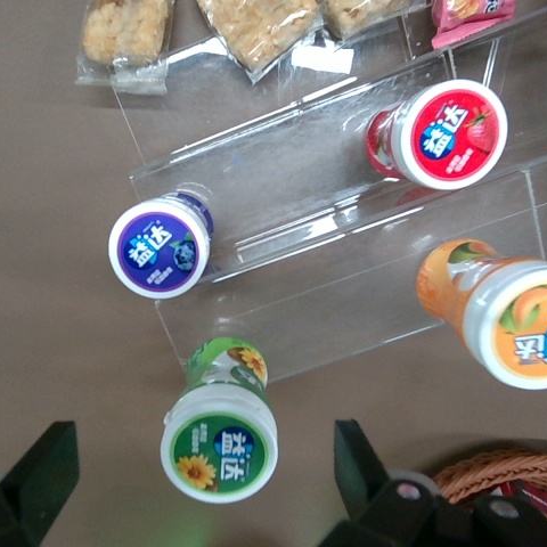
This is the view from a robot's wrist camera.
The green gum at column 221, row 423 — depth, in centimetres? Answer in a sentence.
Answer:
The distance between the lens and the green gum at column 221, row 423 is 19.7 centimetres.
